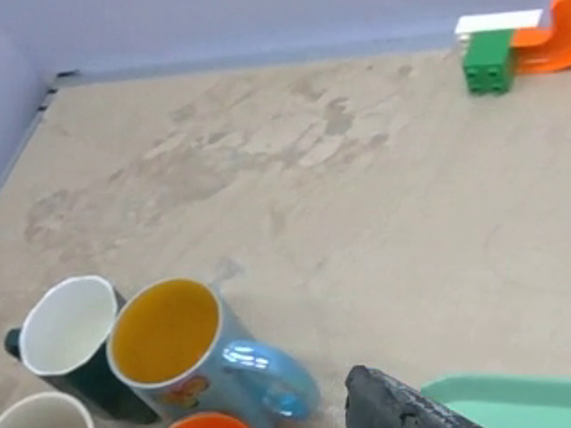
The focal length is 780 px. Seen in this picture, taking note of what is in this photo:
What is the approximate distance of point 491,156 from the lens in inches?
25.18

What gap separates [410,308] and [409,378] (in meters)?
0.055

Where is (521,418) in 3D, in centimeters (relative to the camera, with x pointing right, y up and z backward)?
(14.2, -12.6, -50.0)

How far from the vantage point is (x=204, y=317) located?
51.2cm

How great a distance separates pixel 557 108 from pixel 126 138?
1.372 ft

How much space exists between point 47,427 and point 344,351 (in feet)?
0.726

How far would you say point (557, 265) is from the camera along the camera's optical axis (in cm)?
56.1

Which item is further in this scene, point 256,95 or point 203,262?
point 256,95

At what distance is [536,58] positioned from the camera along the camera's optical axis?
66.8 cm

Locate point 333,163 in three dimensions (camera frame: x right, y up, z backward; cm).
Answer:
(3.8, 4.2, -69.7)

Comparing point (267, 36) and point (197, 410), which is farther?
point (267, 36)

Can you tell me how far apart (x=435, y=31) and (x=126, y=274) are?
35.4cm

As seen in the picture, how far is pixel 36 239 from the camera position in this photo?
2.590 feet

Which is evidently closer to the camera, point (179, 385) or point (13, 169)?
point (179, 385)

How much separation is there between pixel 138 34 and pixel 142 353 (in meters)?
0.481

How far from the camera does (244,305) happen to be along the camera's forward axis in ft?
2.084

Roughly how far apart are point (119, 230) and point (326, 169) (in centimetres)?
21.0

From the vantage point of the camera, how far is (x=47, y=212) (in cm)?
81.4

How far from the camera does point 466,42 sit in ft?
2.240

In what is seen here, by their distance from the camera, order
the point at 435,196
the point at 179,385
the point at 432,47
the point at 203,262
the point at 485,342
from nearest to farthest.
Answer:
1. the point at 179,385
2. the point at 485,342
3. the point at 435,196
4. the point at 203,262
5. the point at 432,47

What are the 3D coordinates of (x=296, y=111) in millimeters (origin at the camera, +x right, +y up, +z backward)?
(6, 94, -759)

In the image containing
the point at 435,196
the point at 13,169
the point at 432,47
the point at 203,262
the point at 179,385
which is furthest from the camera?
the point at 13,169

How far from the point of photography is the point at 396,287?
595mm
